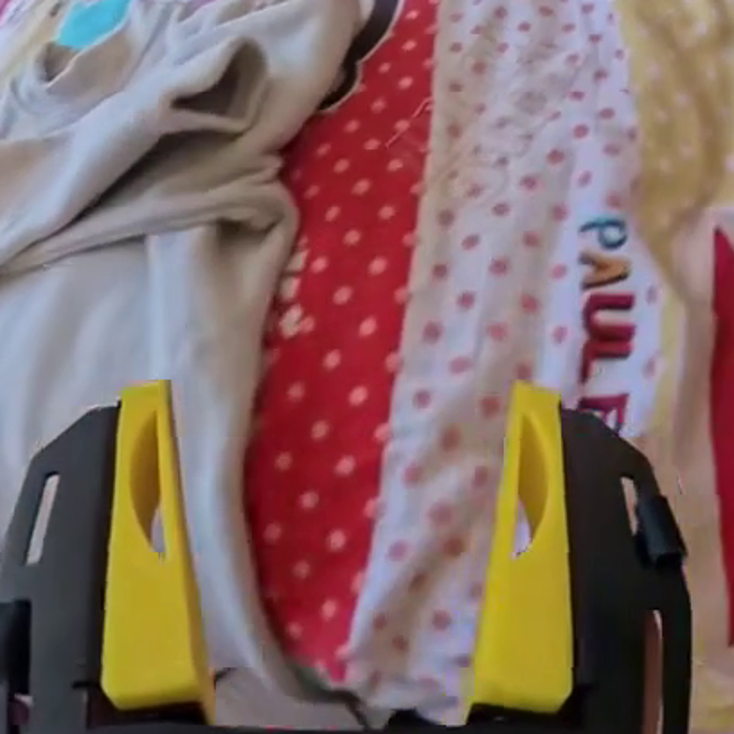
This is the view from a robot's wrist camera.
Quick one: depth of the spot at x=180, y=344 (cm)? Round it. Just the number. 21
Who's closer to the camera, the spot at x=243, y=58 or the spot at x=328, y=524? spot at x=328, y=524
Can you tell how much farther the camera is from the spot at x=63, y=139 than from the spot at x=99, y=659 (cm)? Round it. Just the number. 26
Along the viewing direction, how far away is the spot at x=474, y=463 (cm)? Round it. Just the number. 19
Distance, the spot at x=243, y=58 to the spot at x=328, y=524 (cm)? Round it. Just the number. 24
